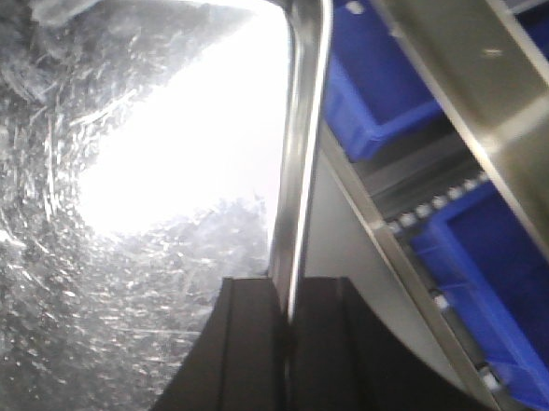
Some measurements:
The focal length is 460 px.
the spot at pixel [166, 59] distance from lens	6.3 in
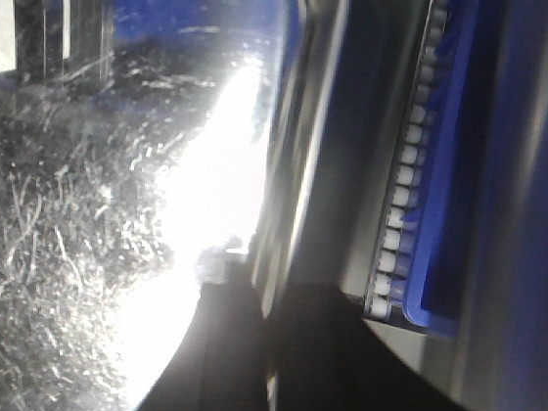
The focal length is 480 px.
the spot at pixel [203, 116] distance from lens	7.2 in
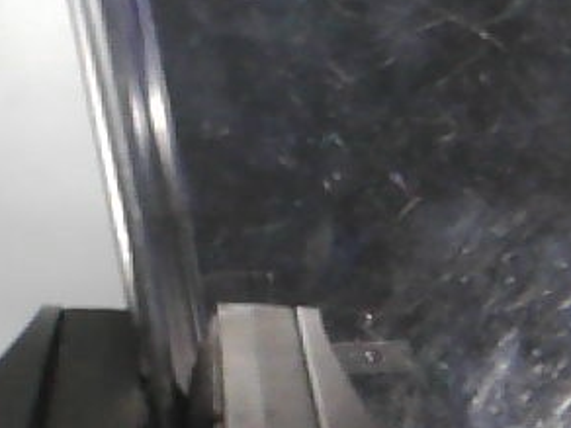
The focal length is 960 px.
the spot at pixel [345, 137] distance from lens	7.9 in
